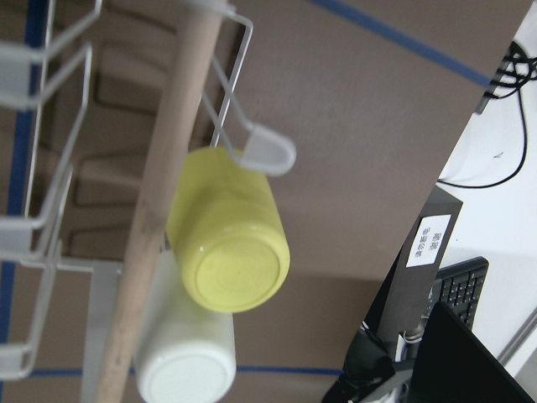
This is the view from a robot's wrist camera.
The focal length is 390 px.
check: width of the yellow cup located at x=228, y=243 < 3 centimetres? Answer: No
What would a ruler say the yellow cup located at x=228, y=243 is, lengthwise? Answer: About 10.0 centimetres.
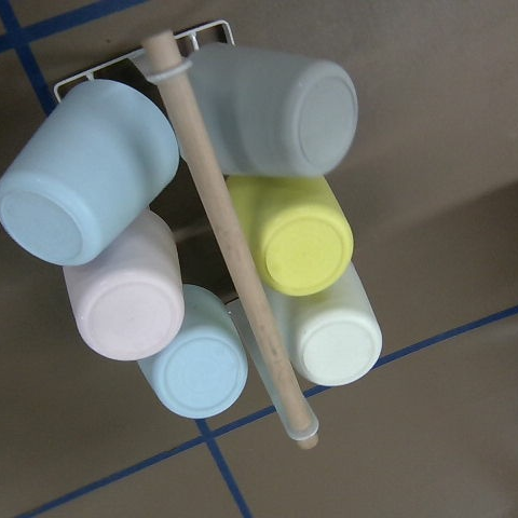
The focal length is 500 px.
check: width of the light blue IKEA cup located at x=99, y=159 < 3 centimetres? Answer: No
What would a ruler say the light blue IKEA cup located at x=99, y=159 is, lengthwise? Answer: About 10.2 centimetres.
